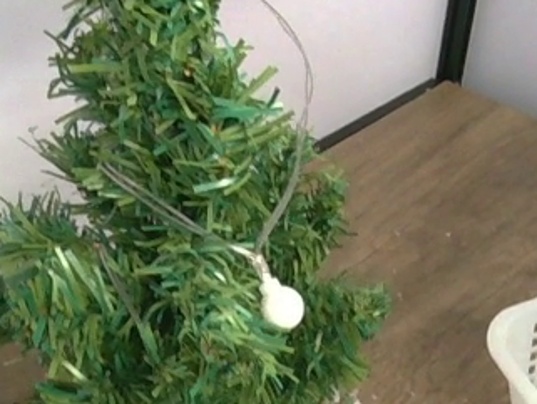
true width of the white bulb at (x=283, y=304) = 16 mm
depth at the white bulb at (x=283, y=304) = 225 mm
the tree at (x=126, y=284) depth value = 247 mm
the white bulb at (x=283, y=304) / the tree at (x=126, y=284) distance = 62 mm
